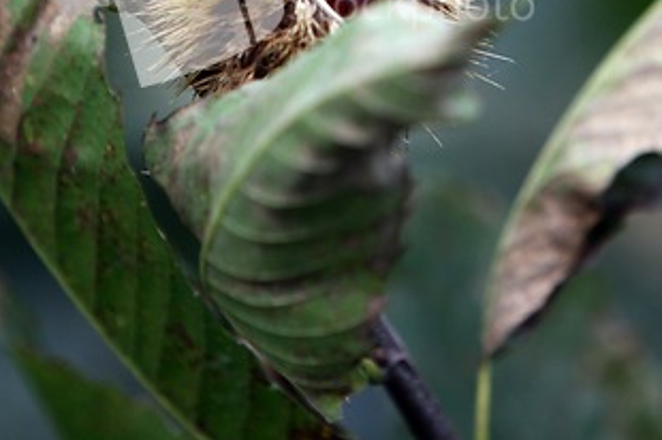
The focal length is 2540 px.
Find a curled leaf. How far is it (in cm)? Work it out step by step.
Pixel: (310, 189)
Edge pixels: (255, 347), (383, 5)
Size in pixels = sqrt((383 - 255)**2 + (347 - 5)**2) = 365 px
Real size ~ 5.8 cm
Depth = focal length * real size / size in pixels = 2540 * 5.8 / 365 = 40.4 cm
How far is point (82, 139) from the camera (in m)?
0.466
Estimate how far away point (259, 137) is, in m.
0.399
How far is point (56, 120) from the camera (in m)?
0.467
